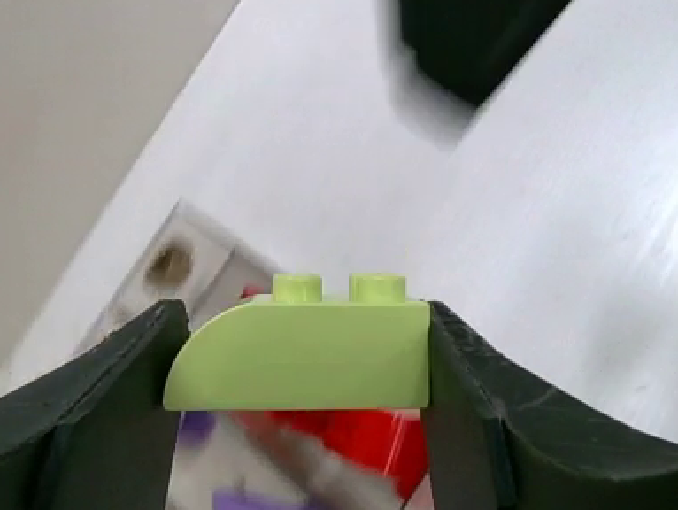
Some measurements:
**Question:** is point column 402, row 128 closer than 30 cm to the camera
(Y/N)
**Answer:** N.

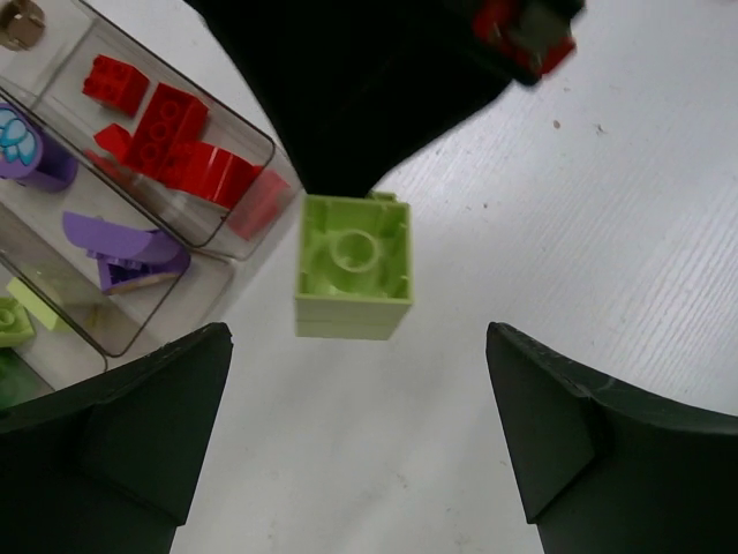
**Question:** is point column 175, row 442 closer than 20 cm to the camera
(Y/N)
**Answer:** Y.

